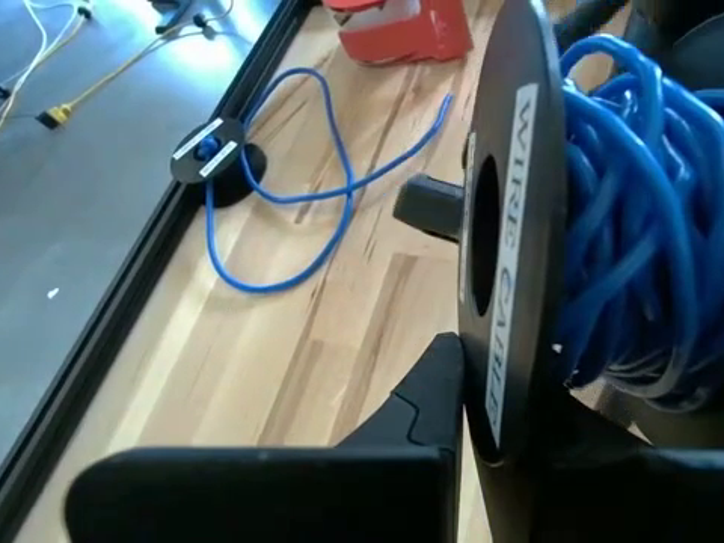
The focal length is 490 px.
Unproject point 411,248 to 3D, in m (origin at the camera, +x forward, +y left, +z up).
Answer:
(0.328, -0.033, 0.016)

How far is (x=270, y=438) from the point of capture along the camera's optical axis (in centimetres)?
29.4

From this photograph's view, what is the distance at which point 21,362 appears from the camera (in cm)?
176.0

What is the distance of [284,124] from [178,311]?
7.42 inches

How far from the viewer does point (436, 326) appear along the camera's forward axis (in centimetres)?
29.1

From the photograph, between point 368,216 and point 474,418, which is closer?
point 474,418

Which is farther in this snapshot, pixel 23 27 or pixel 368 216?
pixel 23 27

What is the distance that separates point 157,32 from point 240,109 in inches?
110.68

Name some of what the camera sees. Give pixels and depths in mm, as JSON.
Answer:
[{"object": "black spool", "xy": [528, 227], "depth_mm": 62}]

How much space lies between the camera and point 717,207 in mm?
69

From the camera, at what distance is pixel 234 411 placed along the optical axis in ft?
1.028

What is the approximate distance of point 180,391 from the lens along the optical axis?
13.24 inches

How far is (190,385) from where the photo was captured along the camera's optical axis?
335 mm

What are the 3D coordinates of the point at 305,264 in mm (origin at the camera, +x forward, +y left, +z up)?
(354, 39, 5)

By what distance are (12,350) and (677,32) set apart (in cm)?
214.3

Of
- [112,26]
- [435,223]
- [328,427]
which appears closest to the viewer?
[435,223]

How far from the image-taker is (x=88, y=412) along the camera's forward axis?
35.5cm
